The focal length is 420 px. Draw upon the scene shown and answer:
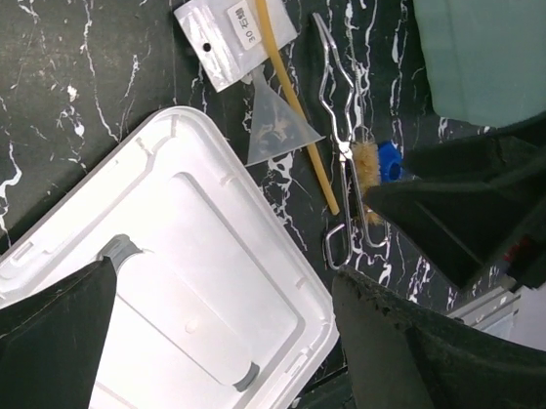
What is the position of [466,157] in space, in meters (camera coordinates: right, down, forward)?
(0.118, -0.029, 0.275)

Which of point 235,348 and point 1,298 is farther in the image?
point 235,348

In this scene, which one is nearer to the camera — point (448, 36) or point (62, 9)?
point (62, 9)

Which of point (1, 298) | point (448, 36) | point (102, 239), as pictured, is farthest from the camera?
point (448, 36)

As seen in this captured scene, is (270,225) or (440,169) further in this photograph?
(270,225)

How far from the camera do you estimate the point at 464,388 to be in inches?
2.69

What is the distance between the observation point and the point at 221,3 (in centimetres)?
28.7

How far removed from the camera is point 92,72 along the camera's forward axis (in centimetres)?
25.0

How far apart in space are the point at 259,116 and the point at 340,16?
122 mm

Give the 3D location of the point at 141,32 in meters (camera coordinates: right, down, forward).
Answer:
(-0.084, -0.110, 0.265)

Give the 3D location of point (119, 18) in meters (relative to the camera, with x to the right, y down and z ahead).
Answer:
(-0.095, -0.115, 0.254)

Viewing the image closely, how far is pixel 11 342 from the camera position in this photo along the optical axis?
7.3 cm

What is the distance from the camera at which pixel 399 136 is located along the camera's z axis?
1.520 feet

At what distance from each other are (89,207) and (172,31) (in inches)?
5.07

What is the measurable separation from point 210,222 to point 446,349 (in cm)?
25.8

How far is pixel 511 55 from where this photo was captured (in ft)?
1.252

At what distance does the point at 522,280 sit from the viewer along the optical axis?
0.741 feet

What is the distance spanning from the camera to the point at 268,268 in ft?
1.203

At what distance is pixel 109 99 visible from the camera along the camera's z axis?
0.260m

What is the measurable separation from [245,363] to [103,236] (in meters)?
0.185

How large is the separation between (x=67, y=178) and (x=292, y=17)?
0.703ft

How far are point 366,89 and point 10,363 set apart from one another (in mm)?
395

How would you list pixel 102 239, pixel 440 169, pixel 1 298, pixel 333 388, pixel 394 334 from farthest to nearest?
pixel 333 388
pixel 440 169
pixel 102 239
pixel 1 298
pixel 394 334
